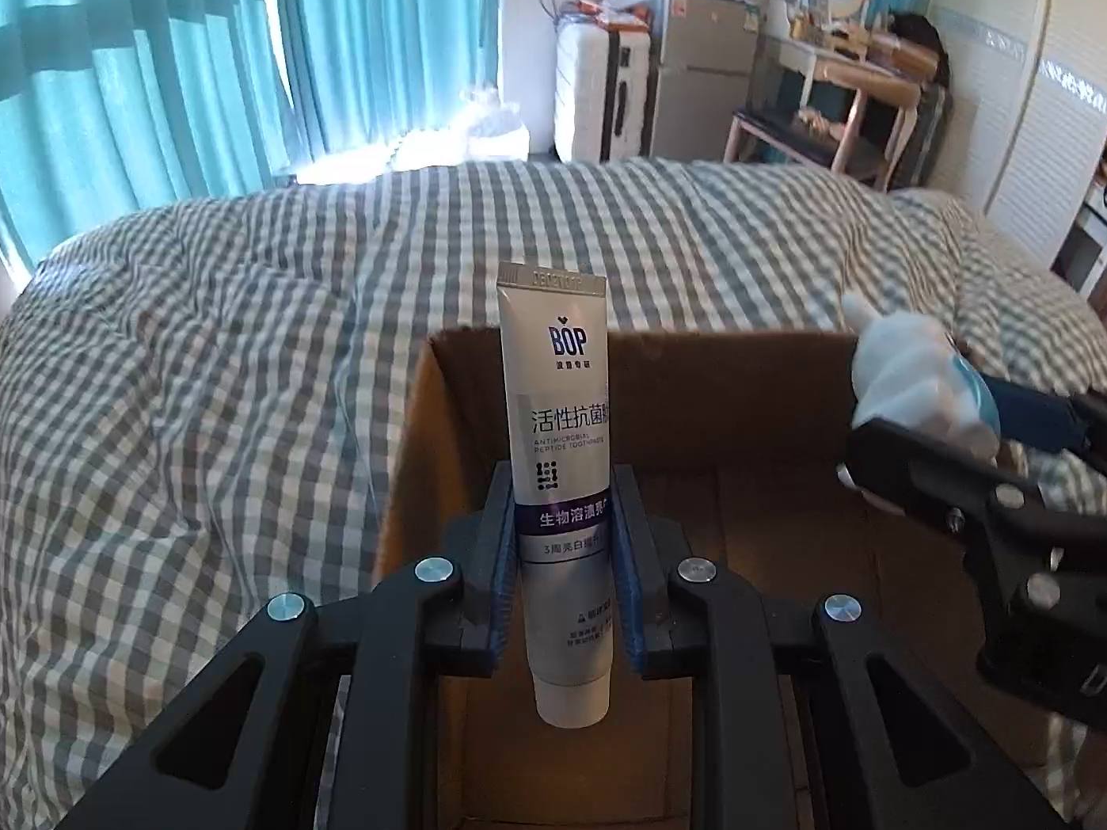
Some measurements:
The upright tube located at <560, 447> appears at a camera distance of 0.099 meters.
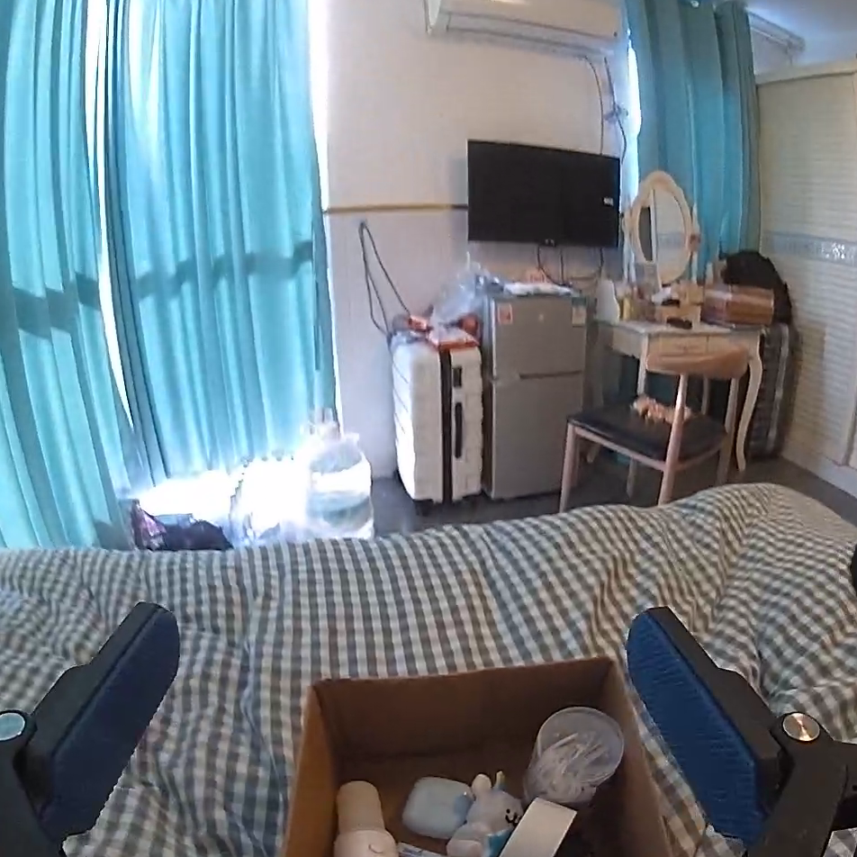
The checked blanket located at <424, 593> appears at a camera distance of 0.599 meters.
